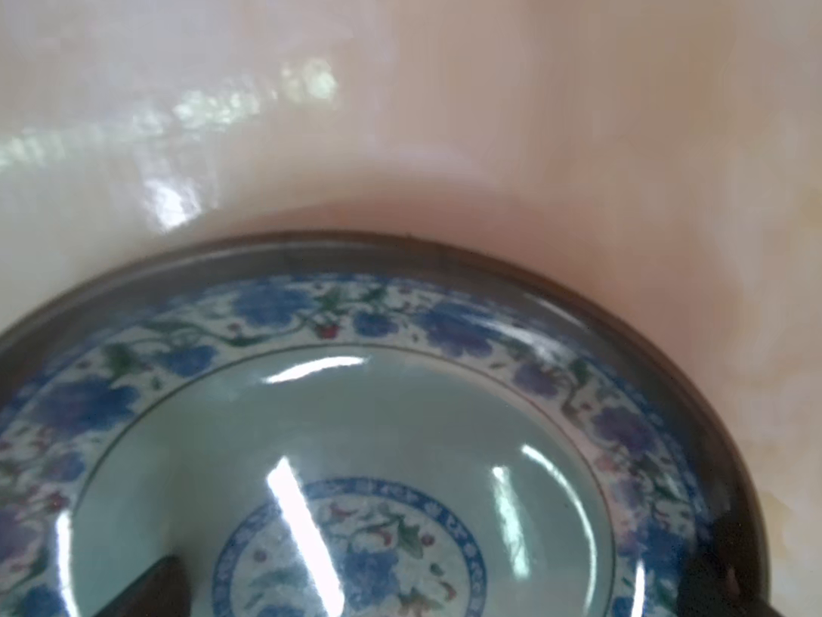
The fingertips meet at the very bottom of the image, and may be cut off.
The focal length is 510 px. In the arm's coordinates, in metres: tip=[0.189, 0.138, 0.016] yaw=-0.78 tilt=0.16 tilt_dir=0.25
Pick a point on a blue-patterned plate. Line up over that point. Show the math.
Blue-patterned plate: at (414, 460)
Where the gripper would land: (429, 561)
Error right in the image ≈ -0.002 m
Error up in the image ≈ 0.022 m
Image right, in the arm's axes = (cos(yaw), sin(yaw)) = (cos(-0.78), sin(-0.78)) = (0.711, -0.703)
Image up, in the arm's axes = (-sin(yaw), cos(yaw)) = (0.703, 0.711)
Move = error right * image right + error up * image up = -0.002 * (0.711, -0.703) + 0.022 * (0.703, 0.711) = (0.014, 0.017) m
Target = tip + move = (0.189, 0.138) + (0.014, 0.017) = (0.203, 0.155) m
Distance to move = sqrt(0.014^2 + 0.017^2) = 0.022 m
Lined up before the move (within 0.02 m)? 0.022 >= 0.02, so no
